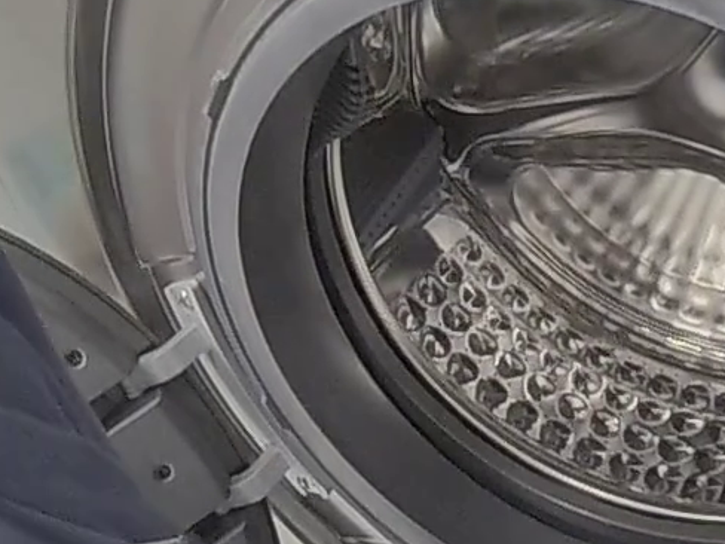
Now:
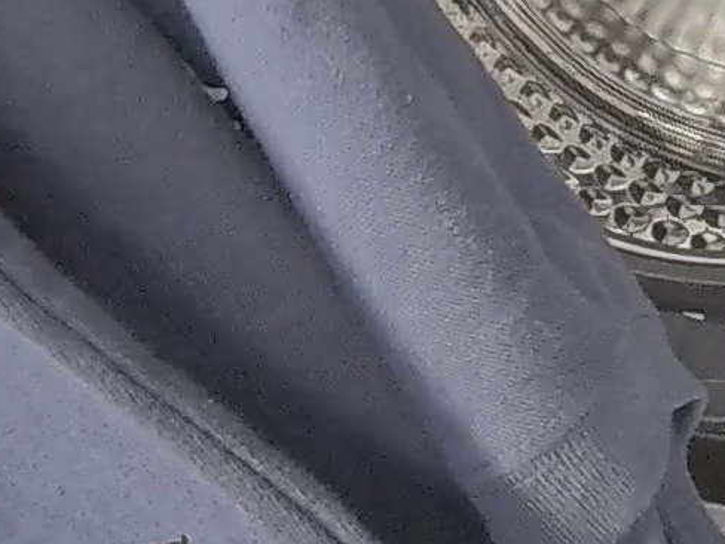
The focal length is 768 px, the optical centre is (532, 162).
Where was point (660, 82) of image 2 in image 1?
[657, 293]
